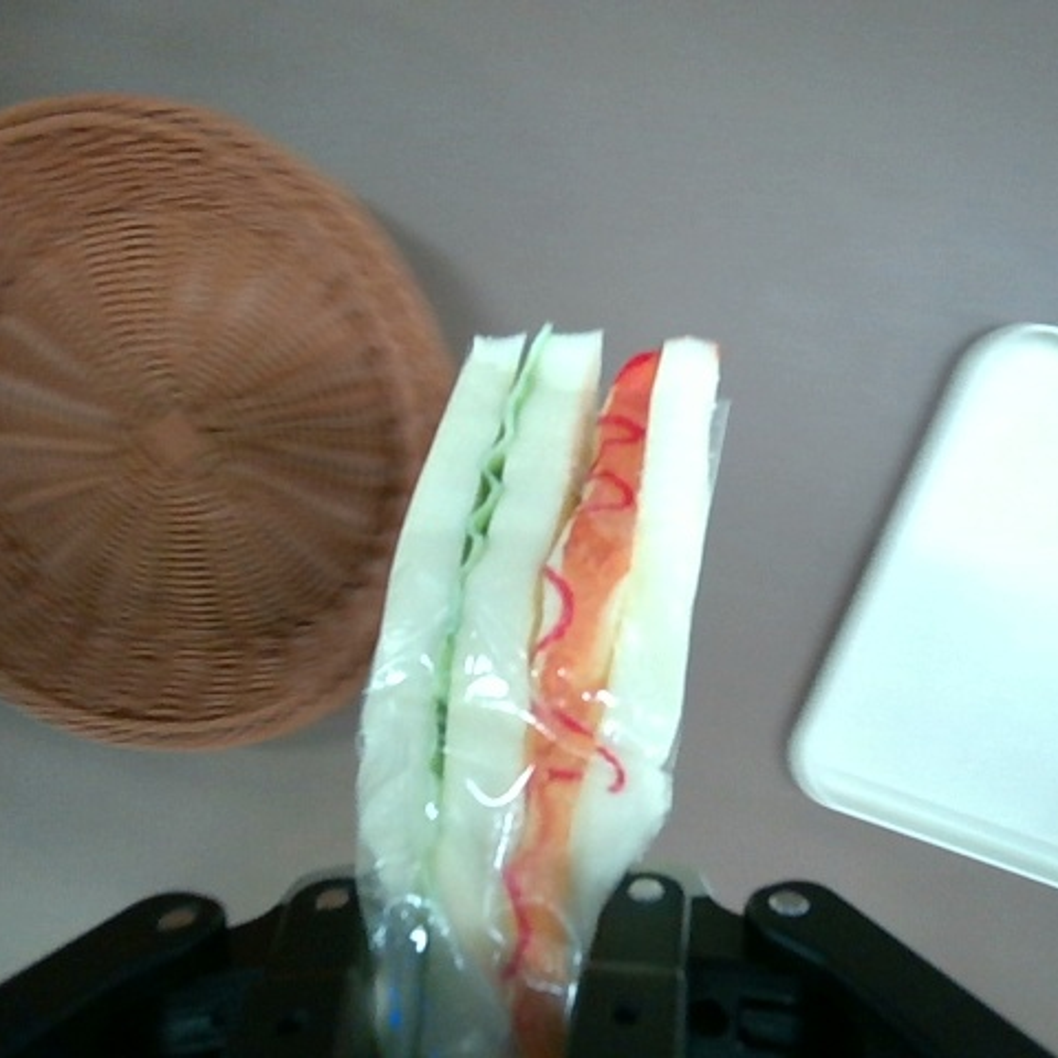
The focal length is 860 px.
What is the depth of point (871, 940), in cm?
10.3
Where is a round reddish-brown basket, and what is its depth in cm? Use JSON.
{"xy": [181, 369], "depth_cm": 41.5}
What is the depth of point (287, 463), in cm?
42.3
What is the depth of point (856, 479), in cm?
42.7
